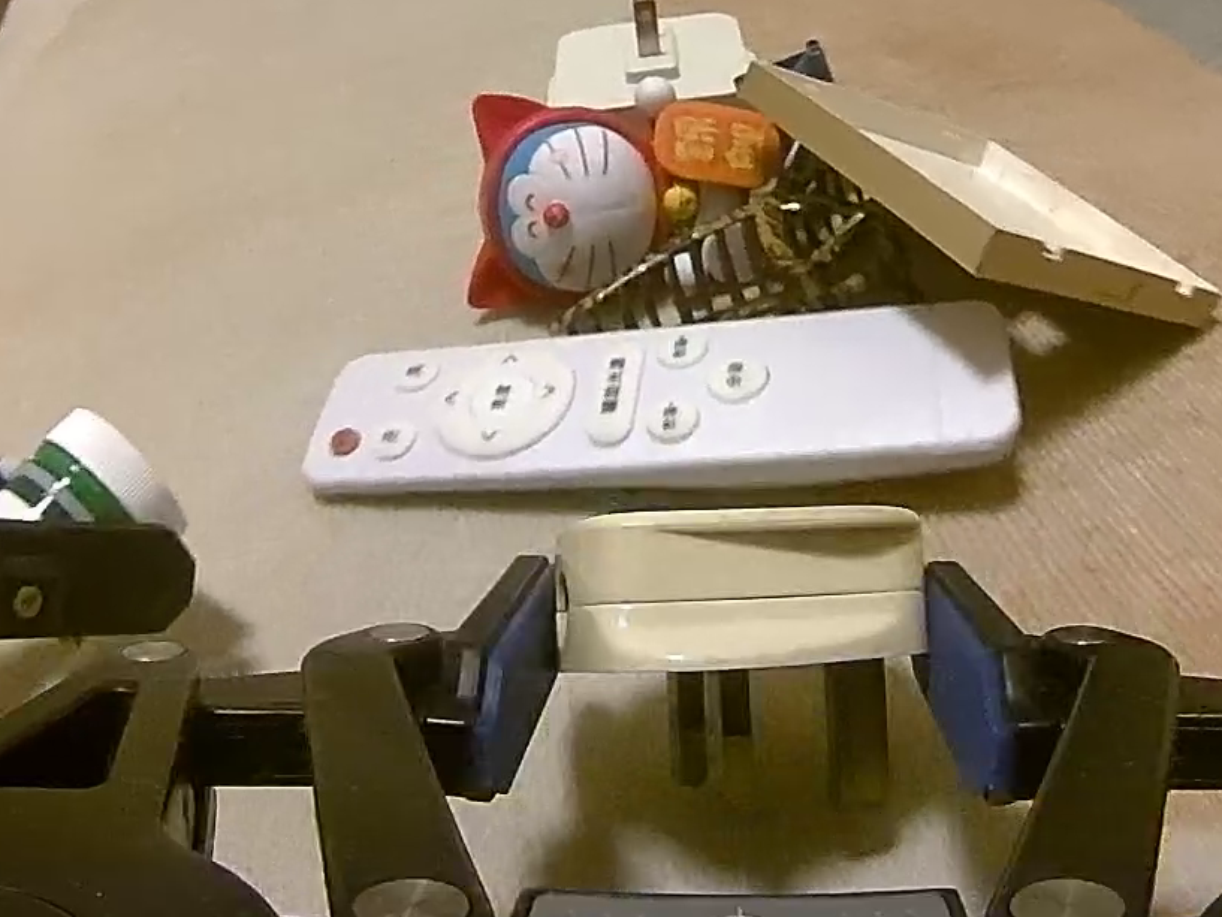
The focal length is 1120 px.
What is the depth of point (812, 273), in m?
0.232
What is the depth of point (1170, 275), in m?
0.226
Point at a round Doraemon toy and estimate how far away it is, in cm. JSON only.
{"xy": [570, 183], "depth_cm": 24.5}
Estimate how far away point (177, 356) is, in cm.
26.7
